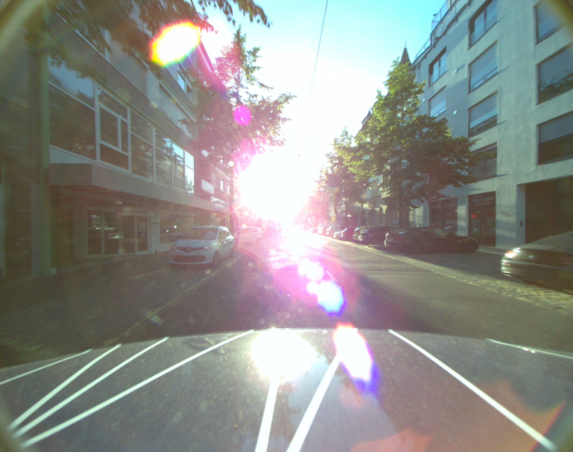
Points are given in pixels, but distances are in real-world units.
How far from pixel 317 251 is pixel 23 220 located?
11.5 metres

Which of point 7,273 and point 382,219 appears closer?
point 7,273

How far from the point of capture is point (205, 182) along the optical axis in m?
16.2

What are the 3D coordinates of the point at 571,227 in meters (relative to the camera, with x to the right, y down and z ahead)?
(12.78, -0.01, 9.05)

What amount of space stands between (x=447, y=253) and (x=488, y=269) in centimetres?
393

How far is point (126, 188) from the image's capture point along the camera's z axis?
22.2ft

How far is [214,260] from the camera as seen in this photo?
7476 mm

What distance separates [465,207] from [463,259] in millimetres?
6867

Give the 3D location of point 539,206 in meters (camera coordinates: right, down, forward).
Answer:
(12.77, -1.10, 10.18)

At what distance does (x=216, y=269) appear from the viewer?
24.6ft

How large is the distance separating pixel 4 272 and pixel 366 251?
1408 centimetres

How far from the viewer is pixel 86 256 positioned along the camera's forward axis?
860cm

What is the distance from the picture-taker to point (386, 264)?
28.1 feet

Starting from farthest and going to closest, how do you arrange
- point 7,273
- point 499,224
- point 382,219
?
1. point 382,219
2. point 499,224
3. point 7,273

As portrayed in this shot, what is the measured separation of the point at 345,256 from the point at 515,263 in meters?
6.41

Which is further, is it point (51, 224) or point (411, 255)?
point (411, 255)

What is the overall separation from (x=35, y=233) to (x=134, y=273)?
255 cm

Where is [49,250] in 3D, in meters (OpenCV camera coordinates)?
(-6.83, 0.63, 5.77)

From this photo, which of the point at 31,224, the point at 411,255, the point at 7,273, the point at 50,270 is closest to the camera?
the point at 7,273

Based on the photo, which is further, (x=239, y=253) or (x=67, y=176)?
(x=239, y=253)

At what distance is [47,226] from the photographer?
5.70 m

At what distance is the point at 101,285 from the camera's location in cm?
547

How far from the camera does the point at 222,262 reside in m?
9.24
